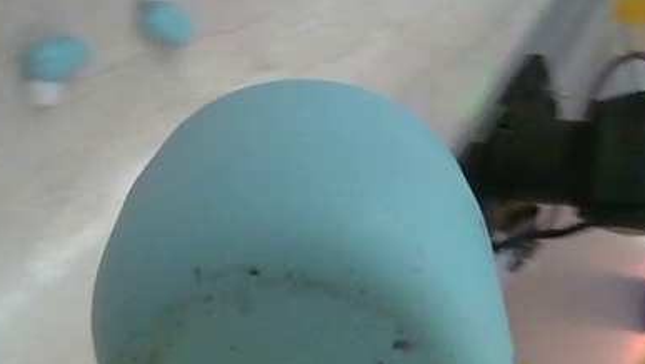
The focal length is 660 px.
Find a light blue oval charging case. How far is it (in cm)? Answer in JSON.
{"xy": [304, 344], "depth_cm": 5.6}
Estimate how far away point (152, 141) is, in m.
0.274
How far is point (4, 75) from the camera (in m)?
0.228
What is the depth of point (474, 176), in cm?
47.9
